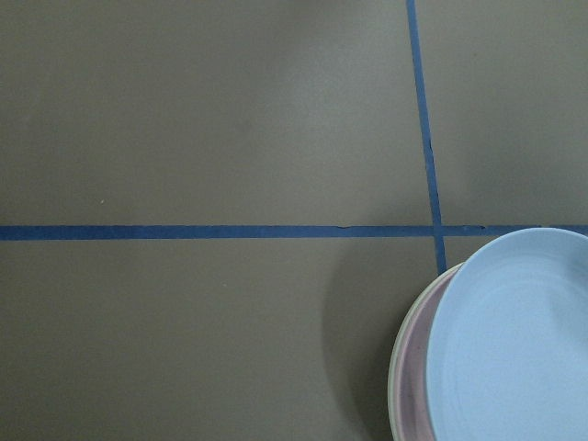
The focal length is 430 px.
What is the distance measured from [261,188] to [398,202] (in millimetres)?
126

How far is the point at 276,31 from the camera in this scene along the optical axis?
1.214 feet

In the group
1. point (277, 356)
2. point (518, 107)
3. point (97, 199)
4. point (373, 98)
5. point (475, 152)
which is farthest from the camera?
point (518, 107)

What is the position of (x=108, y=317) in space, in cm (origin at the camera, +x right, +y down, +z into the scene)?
(-12.7, 6.5, 29.2)

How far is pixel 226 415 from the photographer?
30.6cm

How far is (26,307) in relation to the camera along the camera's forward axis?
27.7 centimetres

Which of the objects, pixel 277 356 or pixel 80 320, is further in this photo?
pixel 277 356

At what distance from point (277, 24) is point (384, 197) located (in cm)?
17.8

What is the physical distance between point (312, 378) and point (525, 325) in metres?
0.170

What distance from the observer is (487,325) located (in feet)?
1.071

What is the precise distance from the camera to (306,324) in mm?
336

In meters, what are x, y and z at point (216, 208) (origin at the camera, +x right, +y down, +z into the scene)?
(-0.060, -0.011, 0.328)

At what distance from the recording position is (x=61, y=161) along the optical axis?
29.8cm

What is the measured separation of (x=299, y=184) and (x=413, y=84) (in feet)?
0.523

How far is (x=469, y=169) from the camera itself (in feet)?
1.361

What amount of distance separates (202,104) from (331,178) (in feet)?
0.397

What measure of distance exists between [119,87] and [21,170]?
9.1 centimetres

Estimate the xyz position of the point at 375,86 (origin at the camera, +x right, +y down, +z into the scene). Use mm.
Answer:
(75, -126, 394)

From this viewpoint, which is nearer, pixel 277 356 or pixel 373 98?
pixel 277 356

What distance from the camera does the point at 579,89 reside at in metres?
0.487

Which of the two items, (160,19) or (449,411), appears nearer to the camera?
(449,411)

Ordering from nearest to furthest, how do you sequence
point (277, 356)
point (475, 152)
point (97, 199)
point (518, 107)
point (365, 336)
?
point (97, 199), point (277, 356), point (365, 336), point (475, 152), point (518, 107)

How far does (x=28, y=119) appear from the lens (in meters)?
0.296
